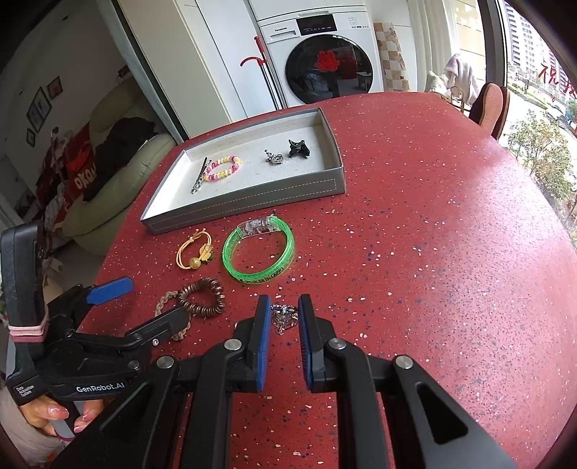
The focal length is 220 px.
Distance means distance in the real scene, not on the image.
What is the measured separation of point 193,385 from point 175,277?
209 mm

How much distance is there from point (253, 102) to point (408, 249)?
1350 millimetres

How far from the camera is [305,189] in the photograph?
0.240 meters

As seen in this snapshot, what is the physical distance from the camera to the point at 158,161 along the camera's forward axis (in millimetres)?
901

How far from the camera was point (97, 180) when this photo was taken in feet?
3.065

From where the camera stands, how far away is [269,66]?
81.4 centimetres

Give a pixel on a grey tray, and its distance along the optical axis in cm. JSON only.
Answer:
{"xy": [249, 207], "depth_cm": 26.3}

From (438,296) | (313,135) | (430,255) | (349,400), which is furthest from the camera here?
(313,135)

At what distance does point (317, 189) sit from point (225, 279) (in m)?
0.138

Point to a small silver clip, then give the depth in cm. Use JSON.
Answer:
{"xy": [283, 318], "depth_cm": 12.2}

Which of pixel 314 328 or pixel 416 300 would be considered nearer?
pixel 314 328

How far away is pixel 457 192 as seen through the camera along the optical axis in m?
0.195

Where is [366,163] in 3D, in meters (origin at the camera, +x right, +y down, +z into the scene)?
(0.111, -0.109, 0.264)

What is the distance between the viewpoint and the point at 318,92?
3.450 feet

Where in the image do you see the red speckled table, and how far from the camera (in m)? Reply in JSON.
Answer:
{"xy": [432, 252], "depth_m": 0.169}

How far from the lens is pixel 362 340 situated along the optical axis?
0.149 meters

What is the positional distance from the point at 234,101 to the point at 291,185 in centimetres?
120.3

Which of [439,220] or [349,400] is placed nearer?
[349,400]

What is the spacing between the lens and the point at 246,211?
27.1cm

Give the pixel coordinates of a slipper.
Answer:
[490, 104]

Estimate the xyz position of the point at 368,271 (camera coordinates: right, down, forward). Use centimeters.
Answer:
(7.4, 2.2, 18.0)
